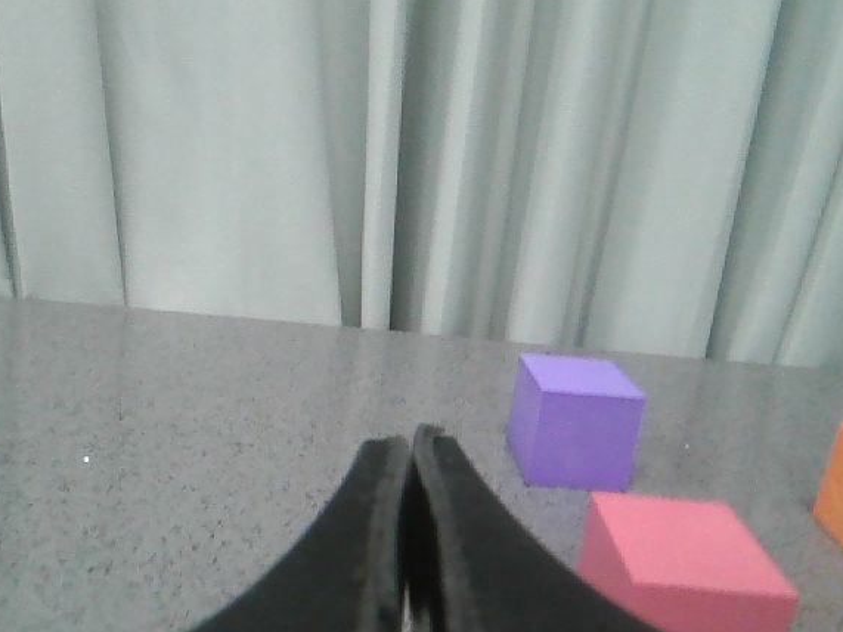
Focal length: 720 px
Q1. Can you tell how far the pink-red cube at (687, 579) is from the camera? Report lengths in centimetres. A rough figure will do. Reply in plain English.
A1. Looks like 25 centimeters.

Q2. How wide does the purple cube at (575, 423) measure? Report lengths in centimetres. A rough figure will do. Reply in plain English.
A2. Just about 8 centimeters.

